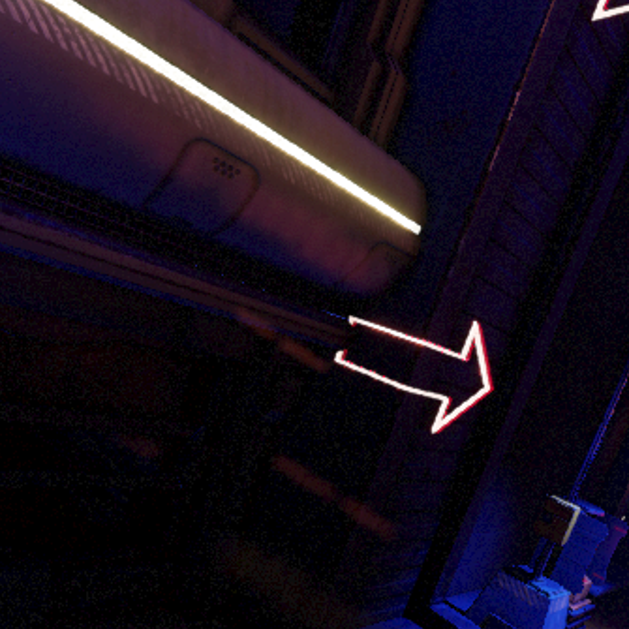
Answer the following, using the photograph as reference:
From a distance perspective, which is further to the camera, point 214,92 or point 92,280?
point 92,280

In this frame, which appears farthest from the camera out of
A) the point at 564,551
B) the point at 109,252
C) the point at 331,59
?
the point at 564,551

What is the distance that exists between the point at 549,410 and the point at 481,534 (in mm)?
2045

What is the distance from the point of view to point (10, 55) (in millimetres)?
2927

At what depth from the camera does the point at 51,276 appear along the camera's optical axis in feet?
14.3

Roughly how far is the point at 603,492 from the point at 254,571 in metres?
8.84

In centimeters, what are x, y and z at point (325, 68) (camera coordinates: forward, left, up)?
(573, -9, 211)

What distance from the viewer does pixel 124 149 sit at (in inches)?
137

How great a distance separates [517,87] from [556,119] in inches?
47.1

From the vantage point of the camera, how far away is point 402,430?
5294mm

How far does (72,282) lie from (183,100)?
5.49 ft

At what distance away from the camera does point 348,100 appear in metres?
5.67

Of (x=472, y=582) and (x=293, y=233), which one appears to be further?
(x=472, y=582)

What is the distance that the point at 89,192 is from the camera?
3693 mm

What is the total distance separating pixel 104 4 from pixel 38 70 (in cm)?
48

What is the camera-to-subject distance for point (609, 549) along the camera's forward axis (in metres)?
8.43

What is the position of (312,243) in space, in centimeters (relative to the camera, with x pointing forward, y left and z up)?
(465, 2, 49)

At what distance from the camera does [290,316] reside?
501 cm

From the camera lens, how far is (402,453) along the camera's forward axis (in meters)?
5.40

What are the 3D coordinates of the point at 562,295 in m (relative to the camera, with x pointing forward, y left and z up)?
(6.85, -2.75, 0.15)

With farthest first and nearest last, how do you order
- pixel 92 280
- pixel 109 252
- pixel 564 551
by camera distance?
pixel 564 551 > pixel 92 280 > pixel 109 252

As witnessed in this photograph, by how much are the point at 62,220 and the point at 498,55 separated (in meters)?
3.79

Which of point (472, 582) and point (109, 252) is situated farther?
point (472, 582)
